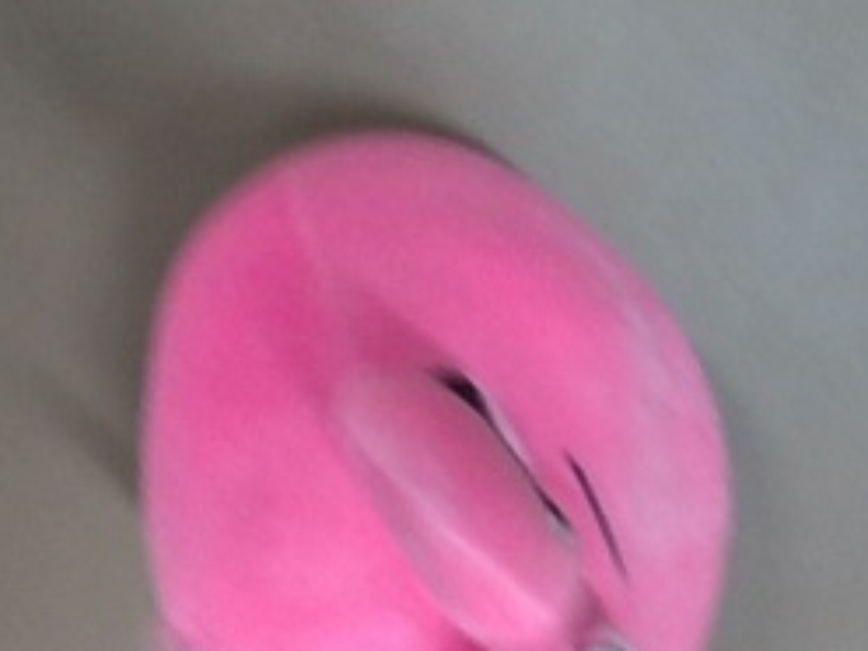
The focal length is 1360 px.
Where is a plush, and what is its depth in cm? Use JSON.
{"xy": [435, 498], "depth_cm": 25.9}
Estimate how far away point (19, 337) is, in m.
0.436
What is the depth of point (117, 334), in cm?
43.2
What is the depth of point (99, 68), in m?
0.410
